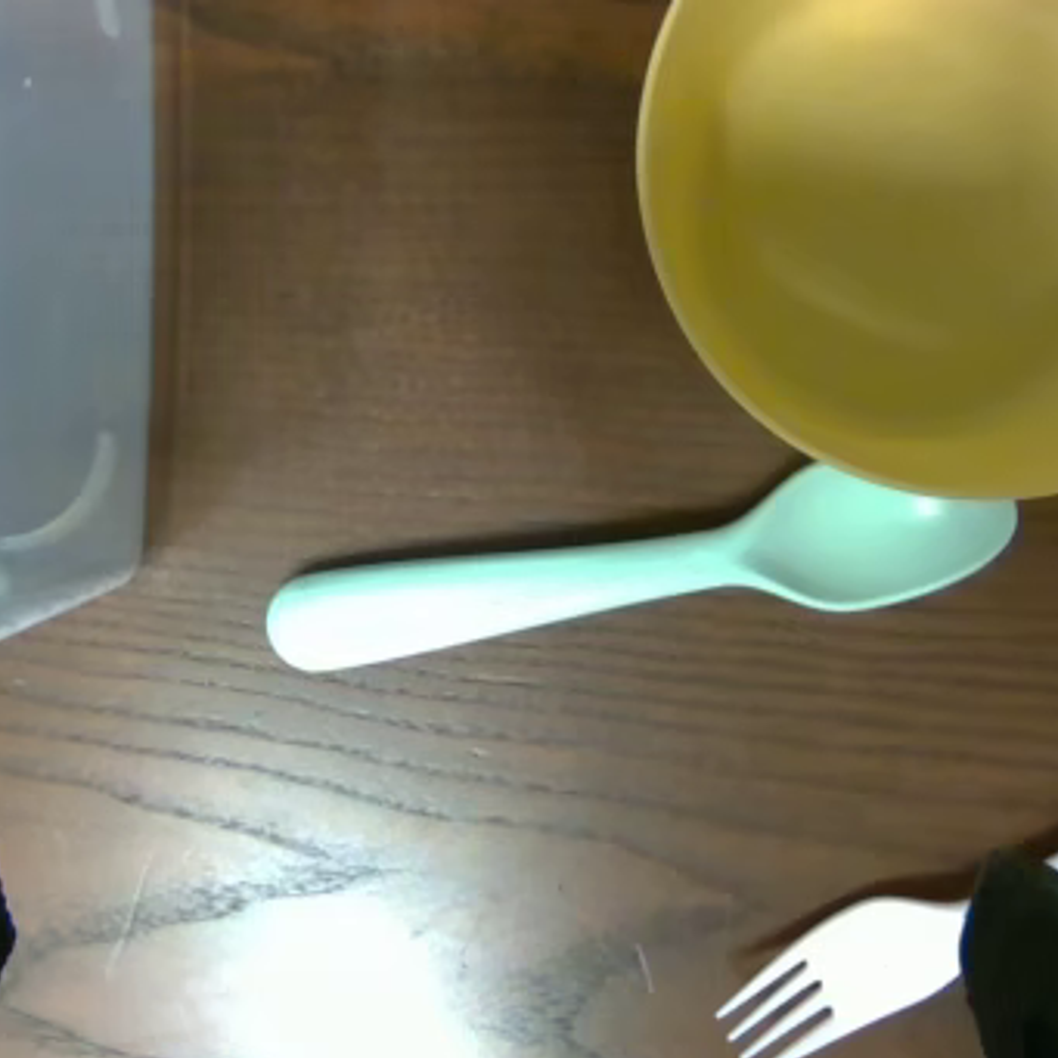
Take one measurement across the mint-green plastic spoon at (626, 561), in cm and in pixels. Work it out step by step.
Real span ≈ 15.9 cm
Endpoints: (274, 601), (1014, 518)
Apparent span = √((1014 - 274)² + (601 - 518)²) = 745 px
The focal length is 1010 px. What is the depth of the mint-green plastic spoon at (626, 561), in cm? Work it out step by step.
Depth = focal length · real span / apparent span = 1010 · 15.9 / 745 = 21.6 cm
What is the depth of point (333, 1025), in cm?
24.1
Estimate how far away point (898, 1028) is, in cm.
22.8
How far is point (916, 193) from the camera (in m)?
0.211
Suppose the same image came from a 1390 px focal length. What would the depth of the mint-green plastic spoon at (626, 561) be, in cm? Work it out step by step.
Depth = focal length · real span / apparent span = 1390 · 15.9 / 745 = 29.7 cm
